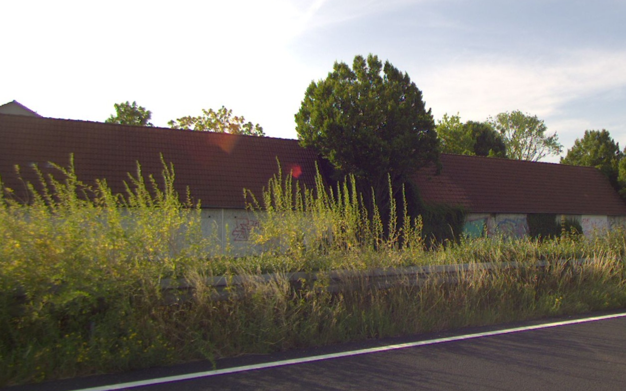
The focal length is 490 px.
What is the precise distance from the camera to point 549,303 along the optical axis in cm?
706

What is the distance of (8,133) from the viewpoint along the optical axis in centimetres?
2384

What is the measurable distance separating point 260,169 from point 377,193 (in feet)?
21.5

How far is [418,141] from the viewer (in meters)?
25.8

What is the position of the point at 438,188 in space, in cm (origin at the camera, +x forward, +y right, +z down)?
(3132, 817, -49)

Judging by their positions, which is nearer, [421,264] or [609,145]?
[421,264]

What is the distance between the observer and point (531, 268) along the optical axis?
8.11 meters

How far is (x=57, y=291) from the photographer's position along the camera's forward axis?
4.84 m

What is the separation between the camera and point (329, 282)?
6.78 meters

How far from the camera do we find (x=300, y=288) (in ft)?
21.5

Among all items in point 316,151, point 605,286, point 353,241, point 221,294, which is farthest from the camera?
point 316,151

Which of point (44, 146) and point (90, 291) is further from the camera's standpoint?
point (44, 146)

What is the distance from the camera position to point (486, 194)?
32509 mm

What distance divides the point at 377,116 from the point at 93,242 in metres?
19.9

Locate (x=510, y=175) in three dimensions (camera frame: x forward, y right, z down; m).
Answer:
(35.11, 14.68, -1.45)

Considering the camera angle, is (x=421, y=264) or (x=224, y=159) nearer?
(x=421, y=264)

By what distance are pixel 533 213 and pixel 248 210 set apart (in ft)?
67.4

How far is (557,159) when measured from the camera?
127 ft

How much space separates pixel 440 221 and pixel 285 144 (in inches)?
415

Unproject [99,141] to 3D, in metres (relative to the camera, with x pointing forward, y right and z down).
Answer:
(25.08, -10.11, -2.47)

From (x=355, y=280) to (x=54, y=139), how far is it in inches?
853

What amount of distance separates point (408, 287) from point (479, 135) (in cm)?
7022

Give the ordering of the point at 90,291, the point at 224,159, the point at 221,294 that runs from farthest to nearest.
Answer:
the point at 224,159
the point at 221,294
the point at 90,291
